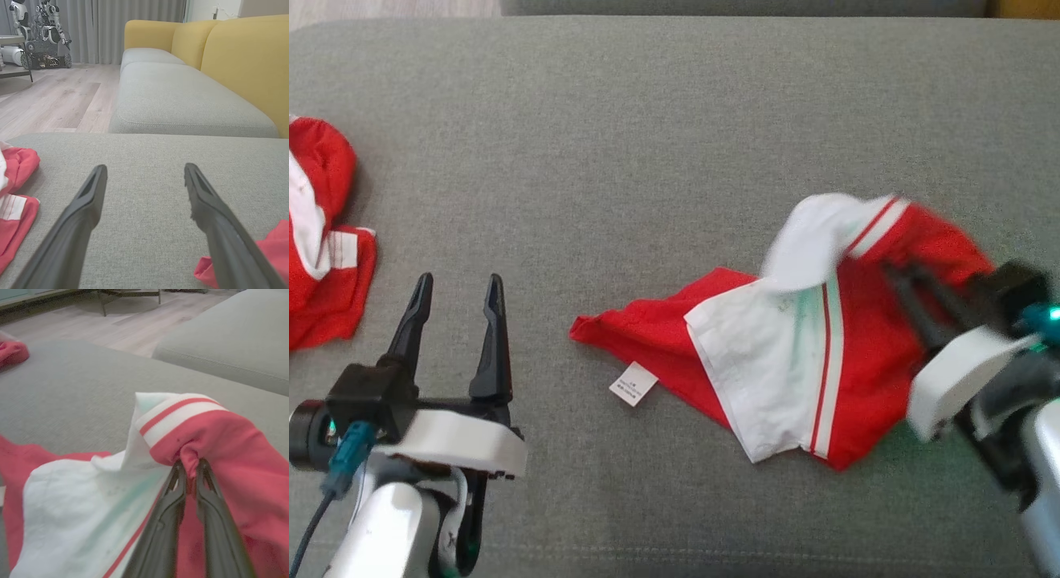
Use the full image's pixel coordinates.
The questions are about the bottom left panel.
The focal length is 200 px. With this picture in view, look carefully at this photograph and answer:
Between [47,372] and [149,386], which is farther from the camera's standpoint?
[47,372]

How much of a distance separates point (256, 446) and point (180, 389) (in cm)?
22.9

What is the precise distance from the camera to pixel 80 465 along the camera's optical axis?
19.1cm

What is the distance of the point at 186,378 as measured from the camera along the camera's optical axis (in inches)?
13.95

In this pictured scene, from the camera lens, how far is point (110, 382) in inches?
13.89

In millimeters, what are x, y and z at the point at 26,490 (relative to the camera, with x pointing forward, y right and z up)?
(182, -96, -48)

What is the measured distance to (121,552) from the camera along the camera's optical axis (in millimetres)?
142

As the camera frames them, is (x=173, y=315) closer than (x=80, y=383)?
No

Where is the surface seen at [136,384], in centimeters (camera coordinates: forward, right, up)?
(34.4, -1.1, 8.0)

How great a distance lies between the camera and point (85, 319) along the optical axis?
1951 mm

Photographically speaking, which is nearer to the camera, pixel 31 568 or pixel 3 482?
pixel 31 568

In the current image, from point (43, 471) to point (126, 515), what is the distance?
8.4 centimetres

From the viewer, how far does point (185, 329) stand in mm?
614

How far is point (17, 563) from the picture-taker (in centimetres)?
16.0

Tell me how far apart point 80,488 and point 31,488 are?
0.040 metres

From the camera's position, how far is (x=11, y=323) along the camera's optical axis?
6.520 feet

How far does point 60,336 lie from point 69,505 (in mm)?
1761

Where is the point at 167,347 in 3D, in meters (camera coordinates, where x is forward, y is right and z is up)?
(0.575, 0.065, 0.242)

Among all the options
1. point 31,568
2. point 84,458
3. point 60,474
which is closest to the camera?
point 31,568

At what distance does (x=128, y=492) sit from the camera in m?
0.166

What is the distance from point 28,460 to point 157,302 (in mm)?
2640

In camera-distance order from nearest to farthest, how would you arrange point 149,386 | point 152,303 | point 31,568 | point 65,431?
point 31,568, point 65,431, point 149,386, point 152,303

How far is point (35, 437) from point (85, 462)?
0.366 ft
